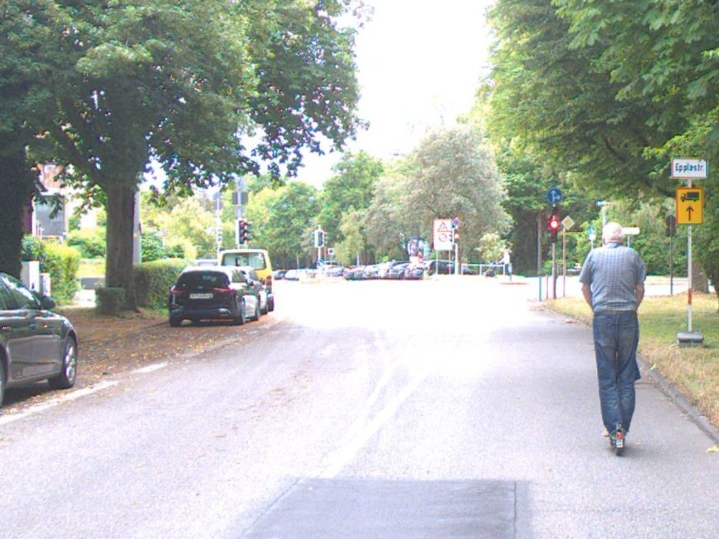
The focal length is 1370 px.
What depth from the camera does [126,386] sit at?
17.9 meters

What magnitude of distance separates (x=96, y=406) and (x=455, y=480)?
263 inches

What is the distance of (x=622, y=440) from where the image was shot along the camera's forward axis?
11181 millimetres

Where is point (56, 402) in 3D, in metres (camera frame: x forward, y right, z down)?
(15.98, -3.37, 1.43)

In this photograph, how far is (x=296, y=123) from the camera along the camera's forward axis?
32.8 m

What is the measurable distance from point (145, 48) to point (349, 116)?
15275mm

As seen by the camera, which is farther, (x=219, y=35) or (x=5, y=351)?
(x=219, y=35)

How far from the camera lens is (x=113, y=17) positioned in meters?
22.8

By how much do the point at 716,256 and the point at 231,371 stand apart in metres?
11.9

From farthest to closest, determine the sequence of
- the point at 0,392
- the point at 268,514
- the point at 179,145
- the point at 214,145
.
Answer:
the point at 179,145, the point at 214,145, the point at 0,392, the point at 268,514

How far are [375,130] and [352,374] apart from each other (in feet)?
61.3

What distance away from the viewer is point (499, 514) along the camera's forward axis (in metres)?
8.58

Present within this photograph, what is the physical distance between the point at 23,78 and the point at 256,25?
398 centimetres

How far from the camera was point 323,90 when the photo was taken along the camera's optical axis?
34.8 meters

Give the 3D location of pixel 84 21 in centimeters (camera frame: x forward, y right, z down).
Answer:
(2361, -454, -394)

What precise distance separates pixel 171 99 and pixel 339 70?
934 centimetres

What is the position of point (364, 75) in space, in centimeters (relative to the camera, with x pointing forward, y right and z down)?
(3371, 13, -451)

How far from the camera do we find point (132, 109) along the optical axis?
2652 cm

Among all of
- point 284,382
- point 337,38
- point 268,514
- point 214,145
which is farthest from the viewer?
point 337,38

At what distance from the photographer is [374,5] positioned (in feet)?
117

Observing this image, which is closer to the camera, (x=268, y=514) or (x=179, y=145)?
(x=268, y=514)

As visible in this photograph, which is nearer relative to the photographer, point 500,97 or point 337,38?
point 337,38

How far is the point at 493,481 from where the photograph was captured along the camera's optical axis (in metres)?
10.0
